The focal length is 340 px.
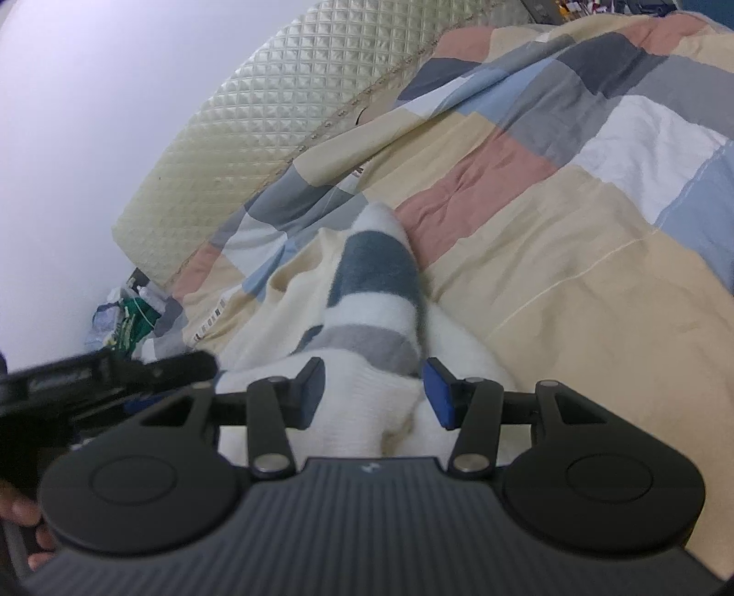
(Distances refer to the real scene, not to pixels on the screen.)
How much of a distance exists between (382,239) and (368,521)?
1.020 ft

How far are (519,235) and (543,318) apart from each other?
4.40 inches

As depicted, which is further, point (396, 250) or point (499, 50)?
point (499, 50)

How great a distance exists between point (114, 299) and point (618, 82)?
1853 millimetres

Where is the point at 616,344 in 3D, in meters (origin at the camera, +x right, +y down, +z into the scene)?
(0.147, 0.035, 0.164)

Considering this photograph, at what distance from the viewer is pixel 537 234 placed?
0.896ft

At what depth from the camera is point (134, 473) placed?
0.04 meters

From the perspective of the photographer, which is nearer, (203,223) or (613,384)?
(613,384)

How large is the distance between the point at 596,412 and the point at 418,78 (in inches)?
35.21

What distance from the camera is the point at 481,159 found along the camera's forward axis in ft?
1.52

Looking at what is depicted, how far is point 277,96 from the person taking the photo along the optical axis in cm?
95.7

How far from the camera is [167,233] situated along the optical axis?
113.3 centimetres

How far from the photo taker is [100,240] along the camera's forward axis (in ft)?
3.90

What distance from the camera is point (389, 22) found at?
2.803 feet

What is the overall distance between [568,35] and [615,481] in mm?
732

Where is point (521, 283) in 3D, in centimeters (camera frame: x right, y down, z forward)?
(11.7, -0.2, 24.9)

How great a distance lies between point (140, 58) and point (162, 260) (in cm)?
84.7

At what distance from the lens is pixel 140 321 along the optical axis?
4.079 feet

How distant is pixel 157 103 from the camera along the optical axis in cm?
97.8

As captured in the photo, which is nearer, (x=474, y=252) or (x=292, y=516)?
(x=292, y=516)

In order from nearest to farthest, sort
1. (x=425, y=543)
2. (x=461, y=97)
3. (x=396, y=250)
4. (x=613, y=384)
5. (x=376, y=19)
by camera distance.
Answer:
(x=425, y=543)
(x=613, y=384)
(x=396, y=250)
(x=461, y=97)
(x=376, y=19)

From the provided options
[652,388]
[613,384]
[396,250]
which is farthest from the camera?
[396,250]

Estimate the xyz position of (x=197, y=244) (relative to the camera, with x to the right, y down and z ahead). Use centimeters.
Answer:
(-66.2, -15.8, 116.6)
